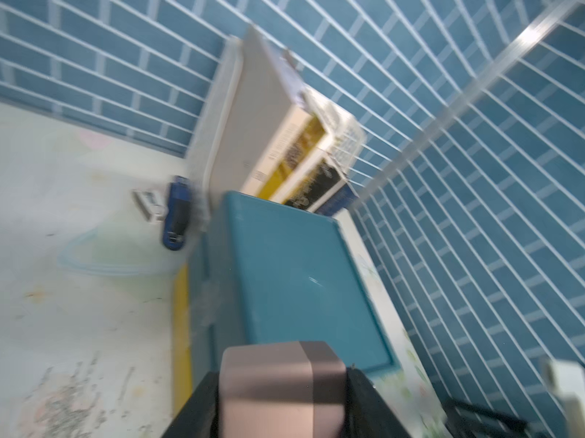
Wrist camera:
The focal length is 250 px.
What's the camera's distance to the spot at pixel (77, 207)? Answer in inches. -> About 15.1 in from the camera.
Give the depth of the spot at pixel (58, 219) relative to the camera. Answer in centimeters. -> Its depth is about 35.8 cm.
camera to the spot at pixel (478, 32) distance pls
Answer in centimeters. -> 61.3 cm, roughly.
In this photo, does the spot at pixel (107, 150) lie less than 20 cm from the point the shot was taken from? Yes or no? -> no
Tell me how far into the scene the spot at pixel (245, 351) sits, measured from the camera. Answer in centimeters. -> The camera is 8.6 cm from the spot at pixel (245, 351).
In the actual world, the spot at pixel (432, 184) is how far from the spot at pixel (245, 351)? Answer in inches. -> About 33.7 in.
